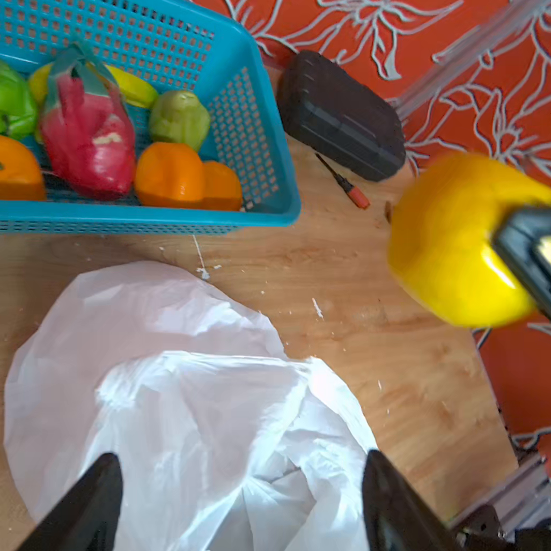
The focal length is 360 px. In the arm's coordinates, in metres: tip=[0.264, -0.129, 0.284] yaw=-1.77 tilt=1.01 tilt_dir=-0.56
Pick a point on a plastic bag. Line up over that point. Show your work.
Plastic bag: at (154, 373)
Going straight down, the gripper lands at: (76, 459)
Error right in the picture ≈ 0.012 m
Error up in the picture ≈ 0.042 m
Picture right, in the arm's axes = (cos(yaw), sin(yaw)) = (cos(-1.77), sin(-1.77)) = (-0.198, -0.980)
Picture up, in the arm's axes = (-sin(yaw), cos(yaw)) = (0.980, -0.198)
Move = error right · picture right + error up · picture up = 0.012 · (-0.198, -0.980) + 0.042 · (0.980, -0.198) = (0.039, -0.020) m
Target = tip + move = (0.264, -0.129) + (0.039, -0.020) = (0.303, -0.149) m
Length of the move = √(0.039² + (-0.020)²) = 0.044 m
Already lined up (within 0.02 m)? 0.044 ≥ 0.02, so no
